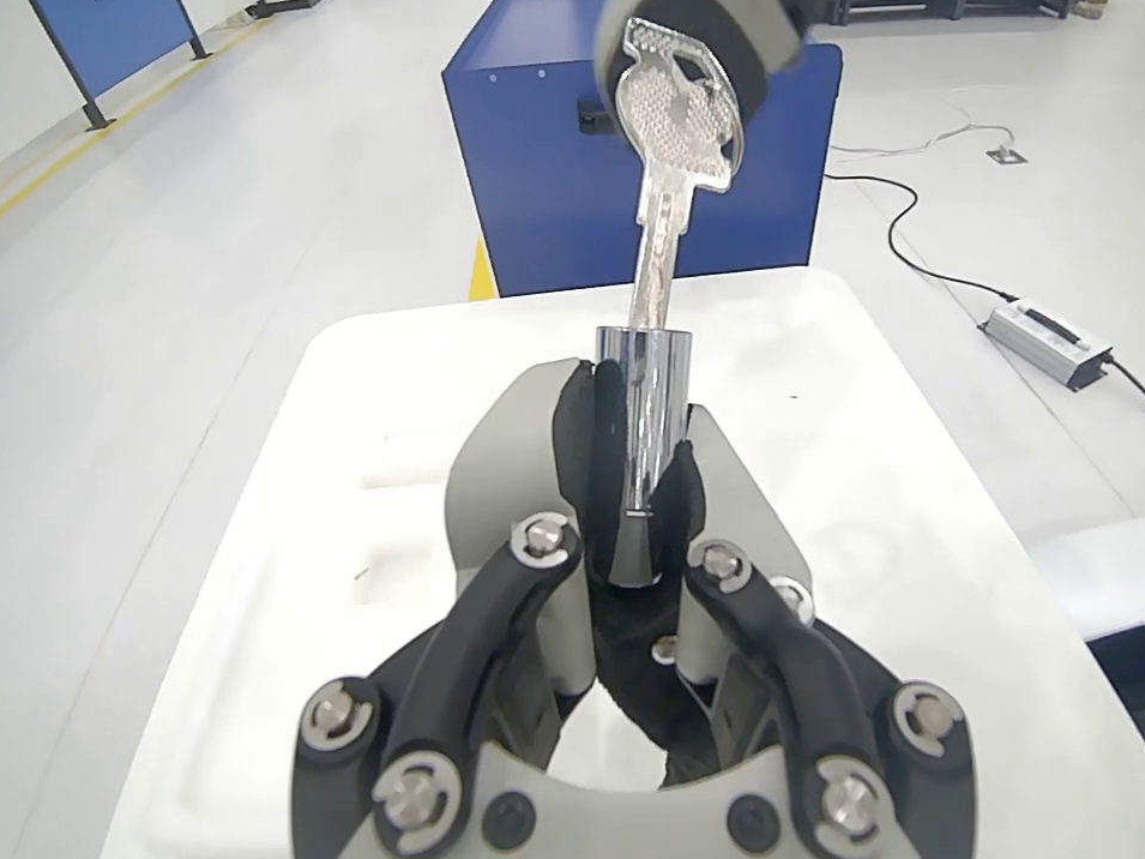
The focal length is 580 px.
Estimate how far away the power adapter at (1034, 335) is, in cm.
133.4
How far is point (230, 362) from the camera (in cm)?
156.7
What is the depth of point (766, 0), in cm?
14.9
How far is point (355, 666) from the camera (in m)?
0.339
